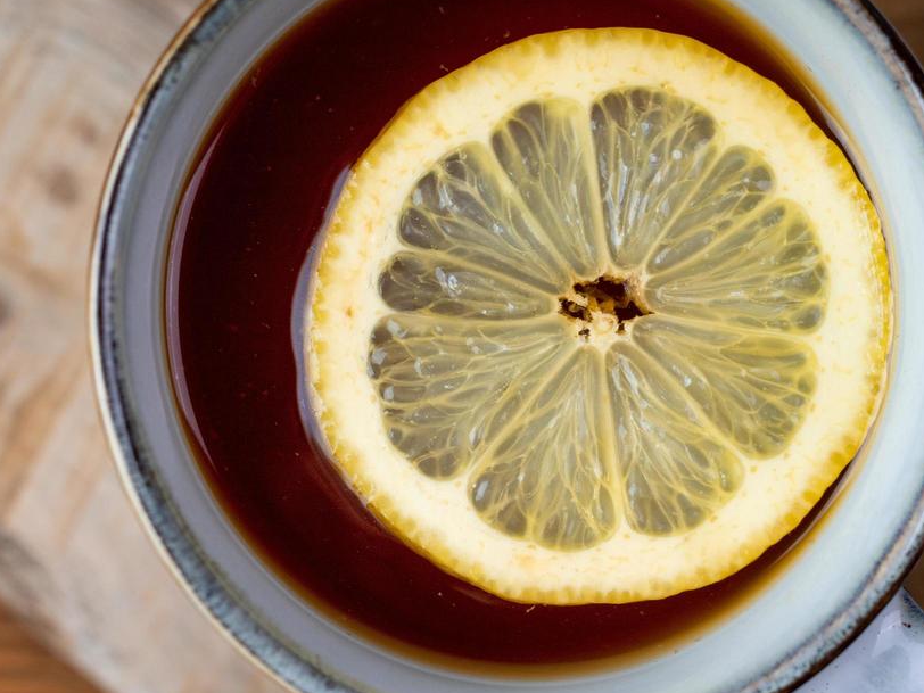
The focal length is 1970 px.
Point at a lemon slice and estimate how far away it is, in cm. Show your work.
Pixel: (597, 315)
Edge pixels: (352, 480), (838, 149)
Apparent size = √((838 - 352)² + (480 - 149)²) = 588 px
Real size ≈ 6.4 cm
Depth = focal length · real size / apparent size = 1970 · 6.4 / 588 = 21.4 cm
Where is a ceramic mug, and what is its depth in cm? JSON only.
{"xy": [861, 533], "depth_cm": 19.7}
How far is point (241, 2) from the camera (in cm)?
19.5
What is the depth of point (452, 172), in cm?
21.5
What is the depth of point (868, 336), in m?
0.21
